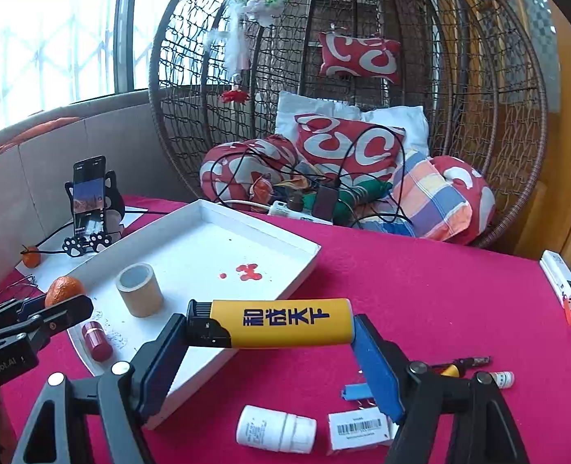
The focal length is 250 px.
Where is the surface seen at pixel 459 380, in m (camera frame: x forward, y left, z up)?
(0.062, -0.064, -0.052)

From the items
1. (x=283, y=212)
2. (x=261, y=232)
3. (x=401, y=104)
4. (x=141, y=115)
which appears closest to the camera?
(x=261, y=232)

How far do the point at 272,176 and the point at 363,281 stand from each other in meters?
0.357

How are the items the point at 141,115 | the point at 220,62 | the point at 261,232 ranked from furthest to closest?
1. the point at 220,62
2. the point at 141,115
3. the point at 261,232

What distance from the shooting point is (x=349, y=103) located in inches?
35.92

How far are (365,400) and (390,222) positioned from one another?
1.300ft

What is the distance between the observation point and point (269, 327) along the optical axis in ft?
0.346

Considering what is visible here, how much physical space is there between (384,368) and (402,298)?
267 mm

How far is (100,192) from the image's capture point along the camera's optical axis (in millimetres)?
352

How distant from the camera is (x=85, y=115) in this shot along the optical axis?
0.443m

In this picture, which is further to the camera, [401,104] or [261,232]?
[401,104]

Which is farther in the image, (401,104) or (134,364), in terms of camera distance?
(401,104)

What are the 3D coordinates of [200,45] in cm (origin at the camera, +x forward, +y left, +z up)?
(57.5, 24.2, 57.1)

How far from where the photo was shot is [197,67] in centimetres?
60.7

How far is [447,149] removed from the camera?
2.277 feet

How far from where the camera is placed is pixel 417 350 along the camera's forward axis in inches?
9.24

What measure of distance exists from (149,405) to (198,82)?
79.5 centimetres

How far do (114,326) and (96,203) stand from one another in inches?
9.20

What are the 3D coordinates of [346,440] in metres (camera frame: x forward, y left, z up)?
(0.136, -0.049, -0.155)

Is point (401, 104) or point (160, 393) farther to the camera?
point (401, 104)

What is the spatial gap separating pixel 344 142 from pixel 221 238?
574 millimetres

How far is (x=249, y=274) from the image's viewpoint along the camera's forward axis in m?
0.340

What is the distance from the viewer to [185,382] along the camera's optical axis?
0.550ft
